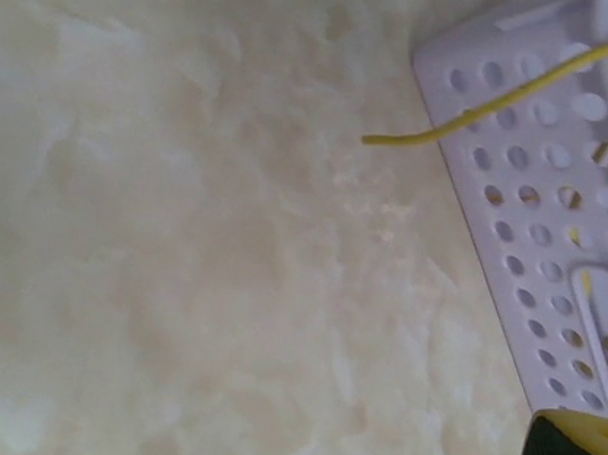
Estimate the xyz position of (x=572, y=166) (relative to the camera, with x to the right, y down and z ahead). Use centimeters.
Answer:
(8.1, -1.8, 18.3)

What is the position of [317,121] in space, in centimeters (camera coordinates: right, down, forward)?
(0.4, -3.7, 20.4)

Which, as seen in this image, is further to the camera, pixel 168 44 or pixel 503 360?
pixel 503 360

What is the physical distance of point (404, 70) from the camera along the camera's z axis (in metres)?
0.223

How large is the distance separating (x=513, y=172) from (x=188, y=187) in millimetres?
112

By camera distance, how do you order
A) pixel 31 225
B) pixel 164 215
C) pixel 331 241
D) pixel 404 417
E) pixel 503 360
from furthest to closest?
pixel 503 360, pixel 404 417, pixel 331 241, pixel 164 215, pixel 31 225

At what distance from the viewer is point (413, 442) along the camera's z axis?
9.38 inches

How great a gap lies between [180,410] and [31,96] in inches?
4.20

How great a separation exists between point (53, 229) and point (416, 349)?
14.8 centimetres

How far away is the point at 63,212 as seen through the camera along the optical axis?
0.159 m

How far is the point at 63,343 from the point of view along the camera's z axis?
0.161m

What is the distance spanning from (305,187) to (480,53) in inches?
2.82

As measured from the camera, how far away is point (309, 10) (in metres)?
0.200

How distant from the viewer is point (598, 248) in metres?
0.191

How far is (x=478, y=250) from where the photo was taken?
0.246 meters

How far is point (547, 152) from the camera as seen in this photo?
189 mm

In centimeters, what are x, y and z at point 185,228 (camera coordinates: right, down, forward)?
(-3.8, 0.0, 18.0)

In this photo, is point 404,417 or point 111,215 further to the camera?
point 404,417

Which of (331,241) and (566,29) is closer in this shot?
(566,29)

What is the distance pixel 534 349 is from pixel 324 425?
95mm

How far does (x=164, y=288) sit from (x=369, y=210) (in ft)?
0.274

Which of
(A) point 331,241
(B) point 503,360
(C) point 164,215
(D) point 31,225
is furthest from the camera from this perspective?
(B) point 503,360

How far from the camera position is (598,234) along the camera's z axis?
0.618 ft
